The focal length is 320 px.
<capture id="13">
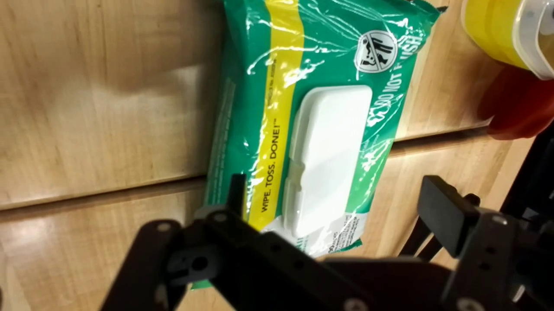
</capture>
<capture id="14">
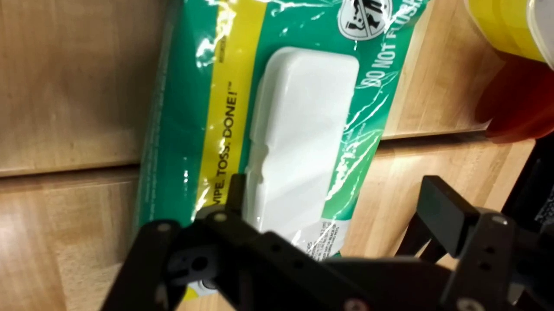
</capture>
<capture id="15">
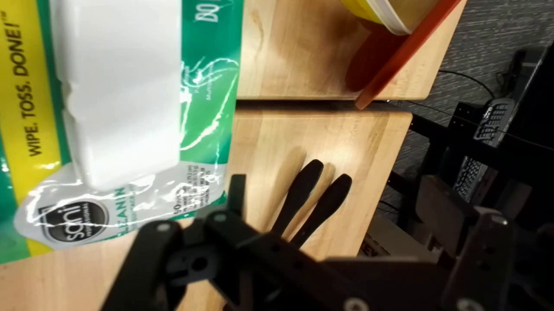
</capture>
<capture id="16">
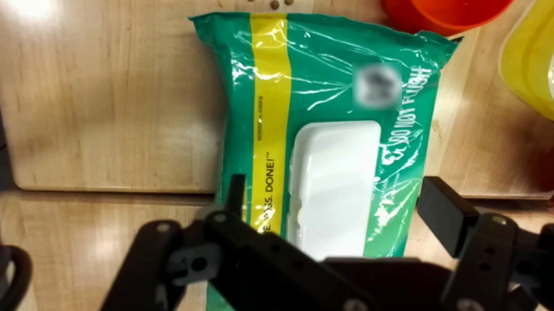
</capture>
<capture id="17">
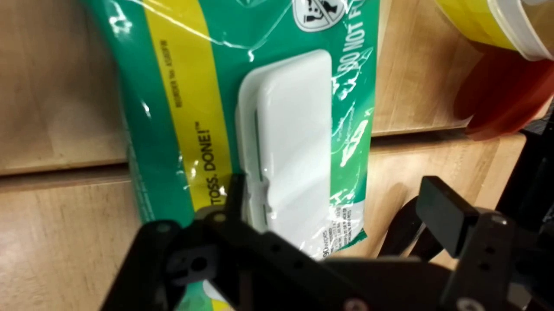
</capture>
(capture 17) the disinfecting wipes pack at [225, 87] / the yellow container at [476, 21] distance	0.172 metres
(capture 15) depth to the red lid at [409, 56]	0.233 metres
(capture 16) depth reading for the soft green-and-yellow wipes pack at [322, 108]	0.198 metres
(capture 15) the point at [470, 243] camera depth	0.097 metres
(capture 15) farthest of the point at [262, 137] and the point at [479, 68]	The point at [479, 68]
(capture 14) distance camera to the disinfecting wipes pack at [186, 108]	0.139 metres
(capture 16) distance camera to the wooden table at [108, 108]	0.222 metres
